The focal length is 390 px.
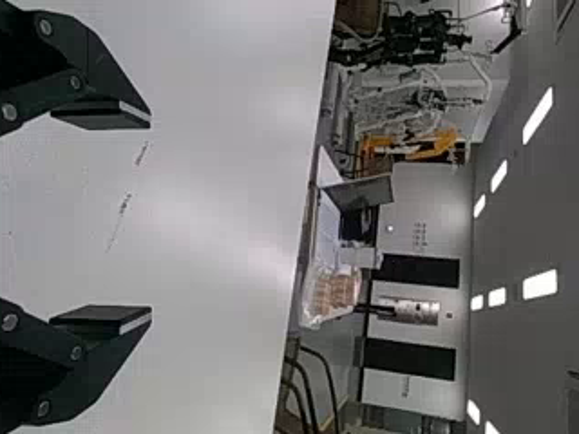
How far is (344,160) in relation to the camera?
5309 millimetres

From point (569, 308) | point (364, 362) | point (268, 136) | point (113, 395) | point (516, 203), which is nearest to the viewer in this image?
point (113, 395)

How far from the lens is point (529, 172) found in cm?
575.1

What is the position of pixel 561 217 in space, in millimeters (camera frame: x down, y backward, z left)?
(10, -4399, -3225)

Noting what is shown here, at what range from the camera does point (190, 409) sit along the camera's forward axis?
0.403 metres

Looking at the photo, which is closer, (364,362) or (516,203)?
(516,203)

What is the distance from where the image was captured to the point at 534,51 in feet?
18.748

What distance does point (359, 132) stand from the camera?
19.899 ft

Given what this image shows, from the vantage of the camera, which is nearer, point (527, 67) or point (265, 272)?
point (265, 272)

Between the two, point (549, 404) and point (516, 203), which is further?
point (516, 203)

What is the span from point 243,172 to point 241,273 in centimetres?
12.8

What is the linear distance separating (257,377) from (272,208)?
24.4 cm

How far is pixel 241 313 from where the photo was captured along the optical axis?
509 millimetres

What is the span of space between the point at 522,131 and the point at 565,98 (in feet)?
5.849

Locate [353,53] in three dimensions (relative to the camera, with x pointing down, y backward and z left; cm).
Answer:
(-142.8, -337.2, -56.1)

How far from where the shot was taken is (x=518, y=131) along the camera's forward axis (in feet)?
21.180

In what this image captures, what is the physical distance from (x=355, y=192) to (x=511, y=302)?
6.095 m

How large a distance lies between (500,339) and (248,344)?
7544 mm

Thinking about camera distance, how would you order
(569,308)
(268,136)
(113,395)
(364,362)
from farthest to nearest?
(364,362) → (569,308) → (268,136) → (113,395)

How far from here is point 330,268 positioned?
1.509 metres

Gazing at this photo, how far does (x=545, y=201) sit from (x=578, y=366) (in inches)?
86.56

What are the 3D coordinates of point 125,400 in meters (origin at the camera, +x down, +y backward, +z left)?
(0.144, -0.318, 0.128)

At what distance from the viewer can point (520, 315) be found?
5.718m
